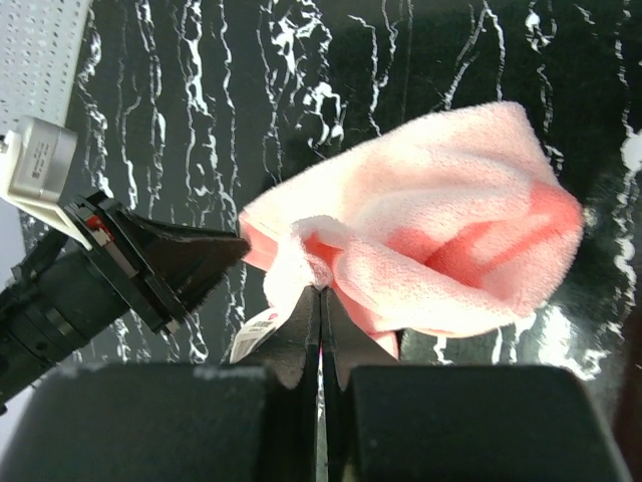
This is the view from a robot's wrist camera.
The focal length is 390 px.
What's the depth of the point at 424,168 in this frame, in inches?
8.3
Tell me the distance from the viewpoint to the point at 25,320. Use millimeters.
231
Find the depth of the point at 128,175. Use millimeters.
420
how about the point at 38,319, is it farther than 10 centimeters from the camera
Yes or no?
yes
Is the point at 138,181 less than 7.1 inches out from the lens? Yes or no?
no
